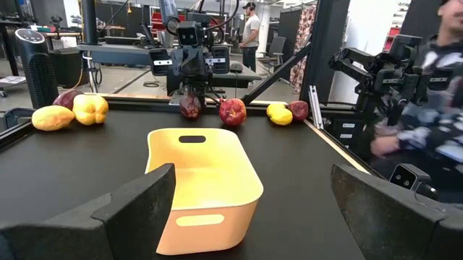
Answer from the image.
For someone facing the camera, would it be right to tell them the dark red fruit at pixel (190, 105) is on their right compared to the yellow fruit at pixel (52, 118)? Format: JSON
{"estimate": "no"}

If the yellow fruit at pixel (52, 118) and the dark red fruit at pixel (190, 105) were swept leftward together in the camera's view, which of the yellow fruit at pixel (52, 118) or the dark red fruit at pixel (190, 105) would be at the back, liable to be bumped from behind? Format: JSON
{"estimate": "the dark red fruit"}

